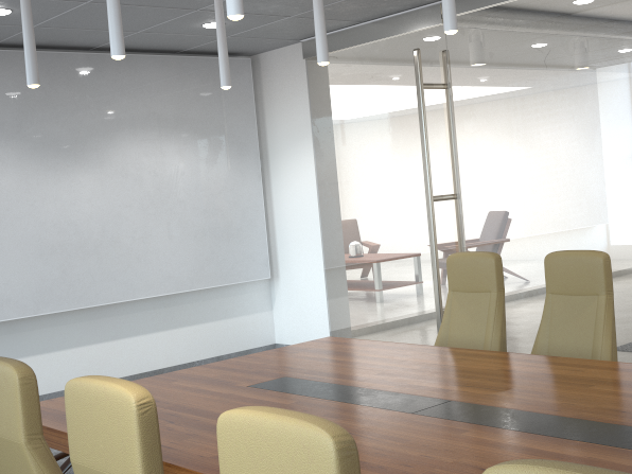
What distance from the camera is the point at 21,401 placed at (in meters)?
3.14

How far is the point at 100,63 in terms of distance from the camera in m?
9.30

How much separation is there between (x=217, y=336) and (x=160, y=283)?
1.05 metres

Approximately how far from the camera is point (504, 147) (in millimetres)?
8029

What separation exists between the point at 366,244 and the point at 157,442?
6984 millimetres

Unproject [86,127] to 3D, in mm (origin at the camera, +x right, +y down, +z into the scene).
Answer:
(-2228, -1063, 9190)

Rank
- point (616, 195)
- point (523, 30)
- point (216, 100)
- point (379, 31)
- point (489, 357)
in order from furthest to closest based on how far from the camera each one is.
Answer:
point (216, 100), point (379, 31), point (523, 30), point (616, 195), point (489, 357)

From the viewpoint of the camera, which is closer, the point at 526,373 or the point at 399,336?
the point at 526,373

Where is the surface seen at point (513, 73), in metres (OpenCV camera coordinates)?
(1.67, -1.38, 7.87)

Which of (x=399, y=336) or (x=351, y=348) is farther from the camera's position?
(x=399, y=336)

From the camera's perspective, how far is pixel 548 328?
18.5 ft

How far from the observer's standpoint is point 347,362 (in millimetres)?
5434

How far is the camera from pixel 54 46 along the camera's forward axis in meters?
9.04

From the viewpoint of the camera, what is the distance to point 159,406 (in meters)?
4.71

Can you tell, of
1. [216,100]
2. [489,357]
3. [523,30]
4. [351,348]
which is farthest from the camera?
[216,100]

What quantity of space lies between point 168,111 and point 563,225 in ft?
14.2

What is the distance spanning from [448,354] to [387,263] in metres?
3.94

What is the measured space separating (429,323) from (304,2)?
320 cm

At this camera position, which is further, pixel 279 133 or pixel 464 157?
pixel 279 133

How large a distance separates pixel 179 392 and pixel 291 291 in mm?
5571

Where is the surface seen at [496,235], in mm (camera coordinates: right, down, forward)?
(1584, -10, 8192)

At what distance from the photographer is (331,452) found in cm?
192

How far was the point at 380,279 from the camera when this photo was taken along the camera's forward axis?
9.38 m
